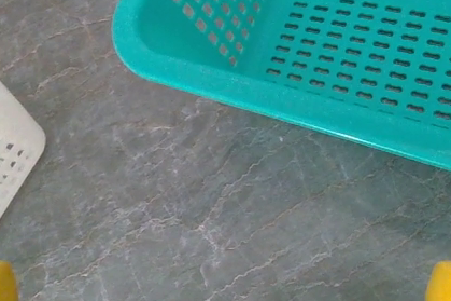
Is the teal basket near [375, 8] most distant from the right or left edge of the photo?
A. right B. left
B
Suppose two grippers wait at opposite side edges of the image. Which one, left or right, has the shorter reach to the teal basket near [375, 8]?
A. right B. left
A
